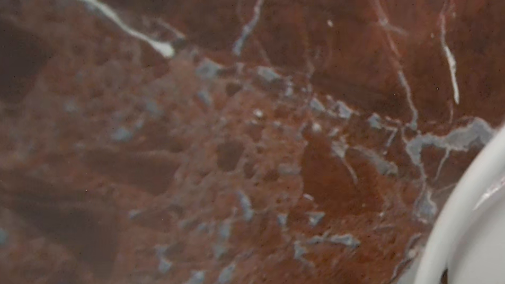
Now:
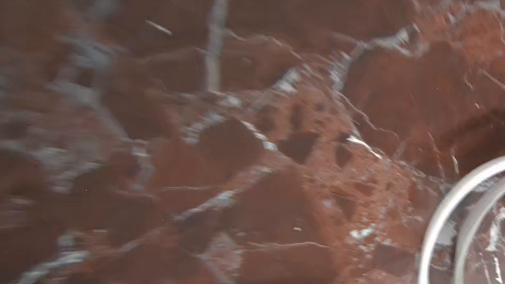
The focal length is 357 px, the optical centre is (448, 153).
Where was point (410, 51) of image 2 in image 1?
out of view
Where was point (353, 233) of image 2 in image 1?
out of view
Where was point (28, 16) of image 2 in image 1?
out of view
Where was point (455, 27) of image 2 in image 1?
out of view
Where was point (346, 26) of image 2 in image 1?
out of view
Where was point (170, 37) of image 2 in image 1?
out of view
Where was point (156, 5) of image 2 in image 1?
out of view
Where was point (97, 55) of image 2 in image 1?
out of view
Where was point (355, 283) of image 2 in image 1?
out of view
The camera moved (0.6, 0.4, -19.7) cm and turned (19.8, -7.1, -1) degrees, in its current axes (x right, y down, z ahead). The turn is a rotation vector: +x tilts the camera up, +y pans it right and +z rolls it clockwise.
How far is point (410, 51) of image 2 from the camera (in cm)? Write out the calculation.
Match in image 1: out of view, so can't triangulate
Estimated depth ≈ 28.5 cm
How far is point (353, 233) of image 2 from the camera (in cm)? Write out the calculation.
Match in image 1: out of view, so can't triangulate
Estimated depth ≈ 27.5 cm
